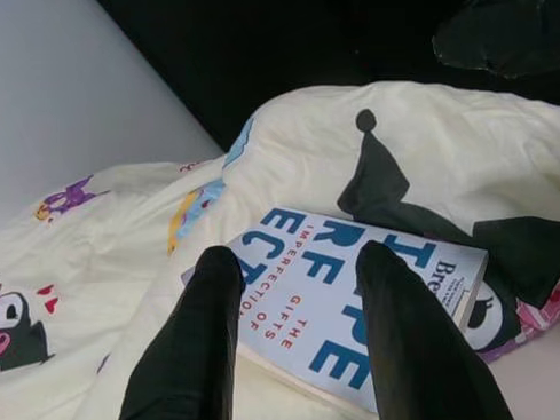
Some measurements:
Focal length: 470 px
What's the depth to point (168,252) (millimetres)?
approx. 516 millimeters

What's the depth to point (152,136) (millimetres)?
approx. 1006 millimeters

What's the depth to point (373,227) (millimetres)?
approx. 373 millimeters

